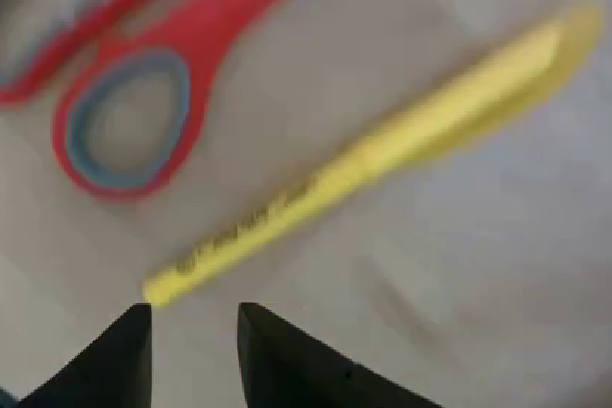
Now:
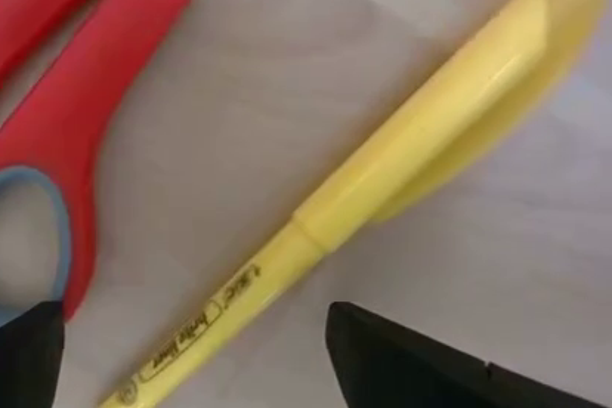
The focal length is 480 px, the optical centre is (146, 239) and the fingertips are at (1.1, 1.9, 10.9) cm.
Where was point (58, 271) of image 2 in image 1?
[156, 152]
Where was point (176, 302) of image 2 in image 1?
[243, 199]
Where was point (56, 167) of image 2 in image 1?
[191, 67]
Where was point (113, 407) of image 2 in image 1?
[169, 274]
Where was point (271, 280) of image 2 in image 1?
[323, 191]
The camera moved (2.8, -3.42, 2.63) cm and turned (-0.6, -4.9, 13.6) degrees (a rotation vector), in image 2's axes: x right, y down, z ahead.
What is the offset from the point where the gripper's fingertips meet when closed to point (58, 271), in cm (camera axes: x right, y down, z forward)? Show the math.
Same point in image 1: (156, 152)
Lens distortion: small
Corrected for the turn = (156, 152) rotated by (0.6, 4.9, -13.6) degrees = (175, 142)
Parallax in y = 142 − 271 = -129 px
Pixels from centre = 142 − 239 = -97 px
Depth = (focal length × move down − pixels from centre × move ahead) / parallax = (480 × (-3.42) − (-97) × 2.63) / (-129) = (-1641.6 − (-255.11)) / (-129) = -1386.49 / (-129) = 10.7 cm
Right of the camera = (x − centre x) × depth / focal length = (58 − 146) × 10.7 / 480 = -2.0 cm
Down from the camera = (y − centre y) × depth / focal length = (271 − 239) × 10.7 / 480 = 0.7 cm
Offset = (right, down, depth) − fingertips = (-2.0, 0.7, 10.7) − (1.1, 1.9, 10.9) = (-3.1, -1.2, -0.2) cm
Between the fingers? maybe
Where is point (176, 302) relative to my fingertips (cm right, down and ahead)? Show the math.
Same point in image 1: (243, 199)
Lens distortion: small
Corrected for the turn = (243, 199) rotated by (0.6, 4.9, -13.6) degrees = (273, 166)
Parallax in y = 166 − 302 = -136 px
Pixels from centre = 166 − 239 = -73 px
Depth = (focal length × move down − pixels from centre × move ahead) / parallax = (480 × (-3.42) − (-73) × 2.63) / (-136) = (-1641.6 − (-191.99)) / (-136) = -1449.61 / (-136) = 10.7 cm
Right of the camera = (x − centre x) × depth / focal length = (176 − 146) × 10.7 / 480 = 0.7 cm
Down from the camera = (y − centre y) × depth / focal length = (302 − 239) × 10.7 / 480 = 1.4 cm
Offset = (right, down, depth) − fingertips = (0.7, 1.4, 10.7) − (1.1, 1.9, 10.9) = (-0.4, -0.5, -0.2) cm
Between the fingers? yes
